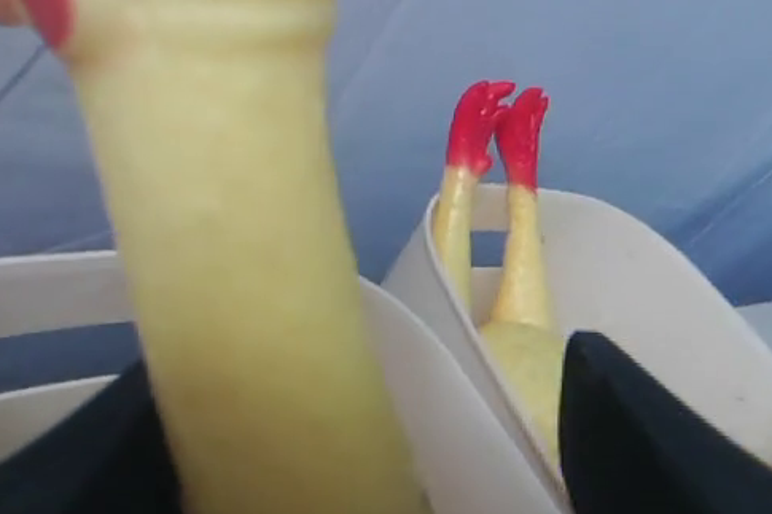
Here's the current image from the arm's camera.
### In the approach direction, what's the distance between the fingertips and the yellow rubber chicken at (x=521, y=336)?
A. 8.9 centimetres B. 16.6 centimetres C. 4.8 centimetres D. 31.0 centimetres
B. 16.6 centimetres

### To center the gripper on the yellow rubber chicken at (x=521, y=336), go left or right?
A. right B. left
A. right

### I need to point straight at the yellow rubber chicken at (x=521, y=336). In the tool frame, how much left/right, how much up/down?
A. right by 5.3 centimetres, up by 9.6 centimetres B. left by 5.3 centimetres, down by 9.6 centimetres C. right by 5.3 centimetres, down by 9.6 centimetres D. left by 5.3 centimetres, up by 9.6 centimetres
C. right by 5.3 centimetres, down by 9.6 centimetres

